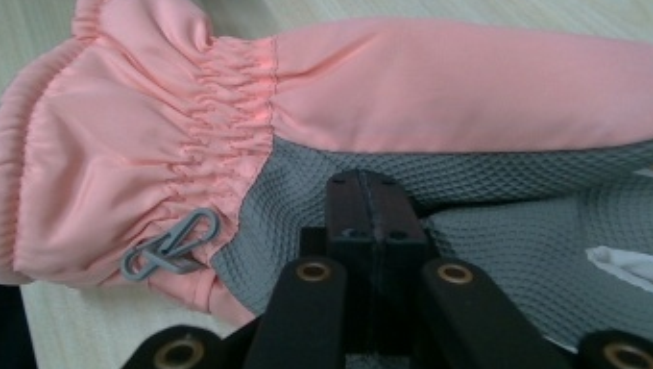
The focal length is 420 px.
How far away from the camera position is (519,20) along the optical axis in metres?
0.153

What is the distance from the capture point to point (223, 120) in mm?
97

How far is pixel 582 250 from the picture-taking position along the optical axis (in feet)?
0.331

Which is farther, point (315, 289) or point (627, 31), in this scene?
point (627, 31)

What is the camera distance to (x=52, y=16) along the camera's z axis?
0.586 feet

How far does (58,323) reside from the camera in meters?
0.132

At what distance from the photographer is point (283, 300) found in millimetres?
64

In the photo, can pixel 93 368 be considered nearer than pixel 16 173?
No

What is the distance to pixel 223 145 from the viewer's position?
96 millimetres

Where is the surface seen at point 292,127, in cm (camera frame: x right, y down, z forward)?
(-0.8, -1.3, 9.7)

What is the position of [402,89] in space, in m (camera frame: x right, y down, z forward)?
(0.020, -0.025, 0.110)

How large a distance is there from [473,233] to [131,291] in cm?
10.6

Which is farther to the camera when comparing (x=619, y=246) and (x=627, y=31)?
(x=627, y=31)

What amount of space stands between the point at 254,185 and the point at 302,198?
11 mm

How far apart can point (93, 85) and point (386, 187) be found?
7.8 centimetres

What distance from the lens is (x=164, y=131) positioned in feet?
0.367

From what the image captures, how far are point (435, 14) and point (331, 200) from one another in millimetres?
105

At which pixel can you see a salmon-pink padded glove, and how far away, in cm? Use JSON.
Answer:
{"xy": [315, 116], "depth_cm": 9.5}
